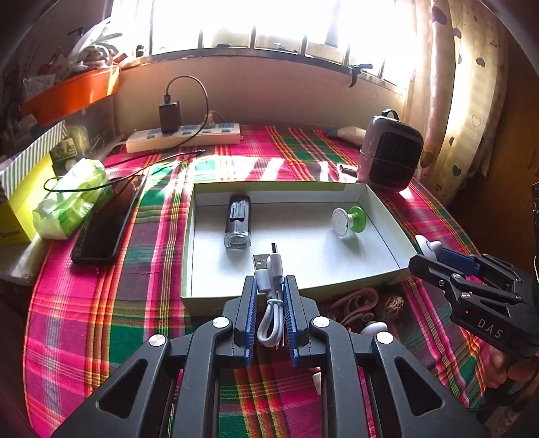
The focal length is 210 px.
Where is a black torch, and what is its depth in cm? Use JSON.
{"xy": [237, 222], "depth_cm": 20.9}
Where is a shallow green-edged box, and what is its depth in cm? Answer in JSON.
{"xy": [187, 236], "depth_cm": 18.0}
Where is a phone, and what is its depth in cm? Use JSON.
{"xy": [108, 219], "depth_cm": 21.0}
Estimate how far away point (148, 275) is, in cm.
17.7
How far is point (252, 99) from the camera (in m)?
0.481
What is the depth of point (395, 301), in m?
0.159
